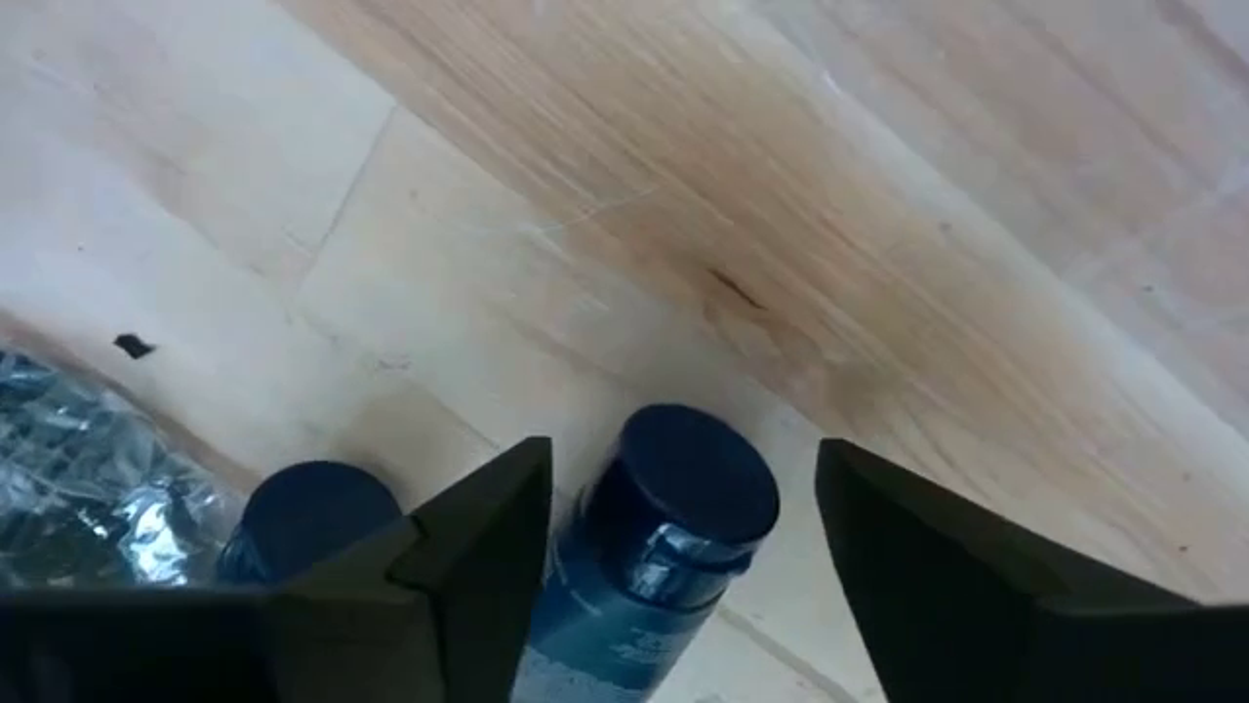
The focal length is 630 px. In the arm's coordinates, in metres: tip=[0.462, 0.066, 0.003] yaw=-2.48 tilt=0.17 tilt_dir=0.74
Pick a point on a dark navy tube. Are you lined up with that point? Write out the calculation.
Dark navy tube: pixel (664, 512)
Where the gripper would land: (687, 461)
Offset right in the picture ≈ -0.002 m
Offset up in the picture ≈ 0.003 m
Picture right, in the arm's axes = (cos(yaw), sin(yaw)) = (cos(-2.48), sin(-2.48)) = (-0.789, -0.614)
Picture up, in the arm's axes = (-sin(yaw), cos(yaw)) = (0.614, -0.789)
Move = offset right × picture right + offset up × picture up = -0.002 × (-0.789, -0.614) + 0.003 × (0.614, -0.789) = (0.003, -0.001) m
Goal = tip + move = (0.462, 0.066) + (0.003, -0.001) = (0.465, 0.065) m
Length of the move = √(0.003² + (-0.001)²) = 0.003 m
Lined up (within 0.02 m)? 0.003 < 0.02, so yes
